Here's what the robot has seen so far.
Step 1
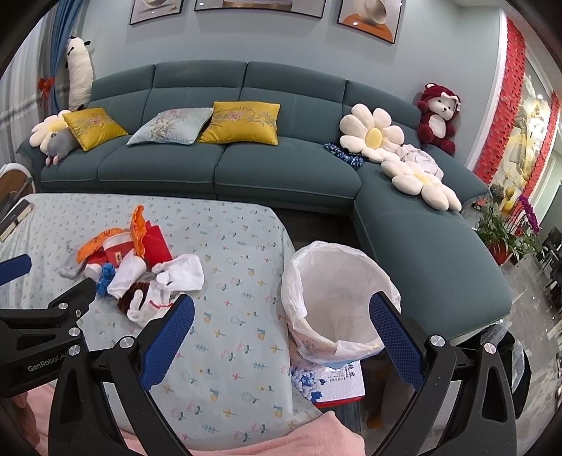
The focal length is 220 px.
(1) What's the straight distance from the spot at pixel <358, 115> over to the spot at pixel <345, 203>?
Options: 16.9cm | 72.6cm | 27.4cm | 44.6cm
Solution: 72.6cm
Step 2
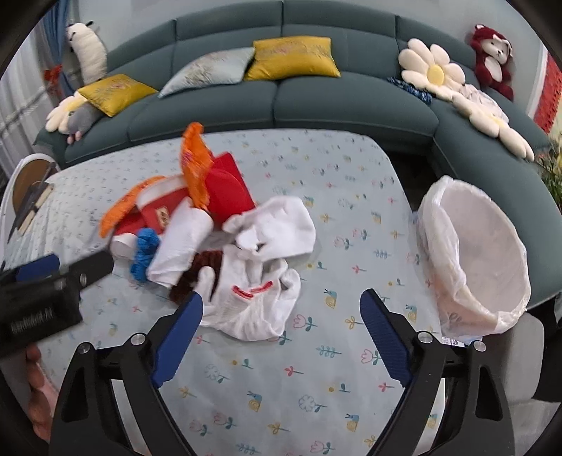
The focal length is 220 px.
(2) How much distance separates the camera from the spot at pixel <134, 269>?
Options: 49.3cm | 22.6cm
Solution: 22.6cm
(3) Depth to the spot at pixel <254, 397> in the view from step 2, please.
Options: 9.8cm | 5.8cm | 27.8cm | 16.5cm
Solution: 16.5cm
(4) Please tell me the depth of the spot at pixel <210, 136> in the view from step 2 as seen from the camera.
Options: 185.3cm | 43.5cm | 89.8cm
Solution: 43.5cm
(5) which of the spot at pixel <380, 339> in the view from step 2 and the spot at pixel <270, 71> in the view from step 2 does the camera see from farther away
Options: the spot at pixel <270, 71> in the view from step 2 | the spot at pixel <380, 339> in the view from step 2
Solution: the spot at pixel <270, 71> in the view from step 2
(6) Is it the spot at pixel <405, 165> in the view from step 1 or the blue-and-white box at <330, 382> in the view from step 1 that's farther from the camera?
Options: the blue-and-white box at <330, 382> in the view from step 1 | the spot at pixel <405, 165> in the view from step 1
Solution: the spot at pixel <405, 165> in the view from step 1
